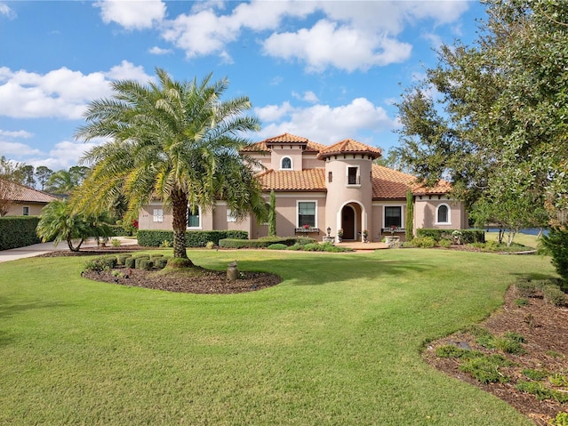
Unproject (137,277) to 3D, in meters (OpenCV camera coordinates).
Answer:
(-5.02, 2.22, 12.37)

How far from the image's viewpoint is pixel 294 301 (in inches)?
360

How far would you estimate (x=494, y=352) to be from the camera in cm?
643

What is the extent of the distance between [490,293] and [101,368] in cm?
1010

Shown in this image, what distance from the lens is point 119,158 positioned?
12.2 meters

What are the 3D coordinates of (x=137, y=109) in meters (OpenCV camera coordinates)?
(-4.89, -3.44, 12.06)

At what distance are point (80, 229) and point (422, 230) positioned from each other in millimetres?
21290

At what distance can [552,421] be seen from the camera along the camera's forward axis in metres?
4.29

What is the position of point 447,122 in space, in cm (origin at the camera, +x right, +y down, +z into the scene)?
(612, -339, 1355)

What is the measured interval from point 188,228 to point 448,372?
22948 millimetres

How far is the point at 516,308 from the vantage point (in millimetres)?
9367

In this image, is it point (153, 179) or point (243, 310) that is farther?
point (153, 179)

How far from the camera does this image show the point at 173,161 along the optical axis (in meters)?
11.3

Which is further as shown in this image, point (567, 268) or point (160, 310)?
point (567, 268)

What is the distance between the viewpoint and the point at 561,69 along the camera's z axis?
19.6 feet

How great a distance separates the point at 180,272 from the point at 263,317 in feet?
18.3

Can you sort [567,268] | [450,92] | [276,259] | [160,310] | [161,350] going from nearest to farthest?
[161,350], [160,310], [567,268], [450,92], [276,259]

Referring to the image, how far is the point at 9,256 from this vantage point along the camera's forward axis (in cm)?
1942

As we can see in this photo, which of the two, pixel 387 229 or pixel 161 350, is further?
pixel 387 229

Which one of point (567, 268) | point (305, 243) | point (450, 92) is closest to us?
point (567, 268)

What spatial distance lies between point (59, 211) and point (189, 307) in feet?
45.4

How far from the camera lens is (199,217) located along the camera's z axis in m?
26.4

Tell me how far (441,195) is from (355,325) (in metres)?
21.2
